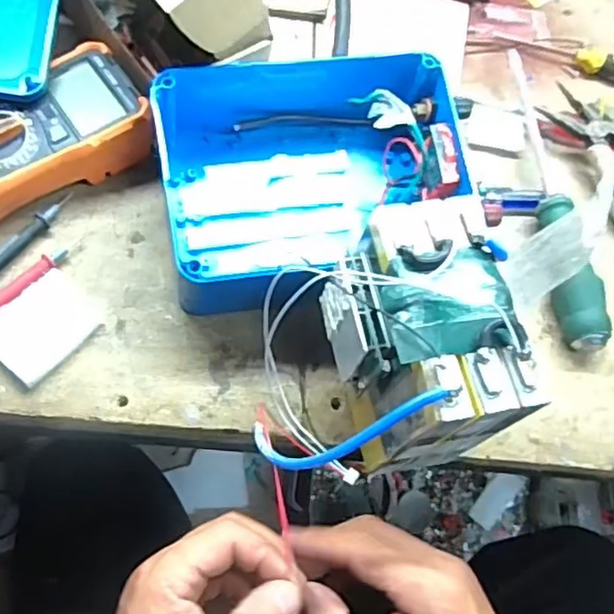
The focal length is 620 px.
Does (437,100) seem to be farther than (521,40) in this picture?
No

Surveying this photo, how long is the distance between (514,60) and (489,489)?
30.38 inches

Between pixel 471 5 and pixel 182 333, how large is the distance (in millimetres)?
409

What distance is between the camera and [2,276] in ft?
1.37

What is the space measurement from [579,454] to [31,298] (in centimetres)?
39.0

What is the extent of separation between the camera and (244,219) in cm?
46.9

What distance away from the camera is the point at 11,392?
383 mm

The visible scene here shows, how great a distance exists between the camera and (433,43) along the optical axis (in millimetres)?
582

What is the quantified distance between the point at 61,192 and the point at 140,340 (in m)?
0.13

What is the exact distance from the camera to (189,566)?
11.84 inches

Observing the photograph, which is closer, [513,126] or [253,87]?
[253,87]

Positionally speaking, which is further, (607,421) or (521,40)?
(521,40)

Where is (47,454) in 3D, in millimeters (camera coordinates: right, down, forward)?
(-261, 148, 578)

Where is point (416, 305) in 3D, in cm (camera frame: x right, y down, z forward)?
(5.2, 0.1, 31.4)

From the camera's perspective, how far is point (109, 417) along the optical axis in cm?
39.1

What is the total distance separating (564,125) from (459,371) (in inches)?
12.49

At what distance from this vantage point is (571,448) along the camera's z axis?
0.44 m

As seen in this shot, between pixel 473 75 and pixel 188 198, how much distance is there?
11.00 inches

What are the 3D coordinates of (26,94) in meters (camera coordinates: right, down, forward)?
(-0.196, -0.146, 0.427)

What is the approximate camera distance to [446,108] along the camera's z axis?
458 mm

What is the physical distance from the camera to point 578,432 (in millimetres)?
442

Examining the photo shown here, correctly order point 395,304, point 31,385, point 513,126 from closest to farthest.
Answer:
point 395,304 → point 31,385 → point 513,126

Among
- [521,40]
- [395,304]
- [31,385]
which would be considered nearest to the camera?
[395,304]
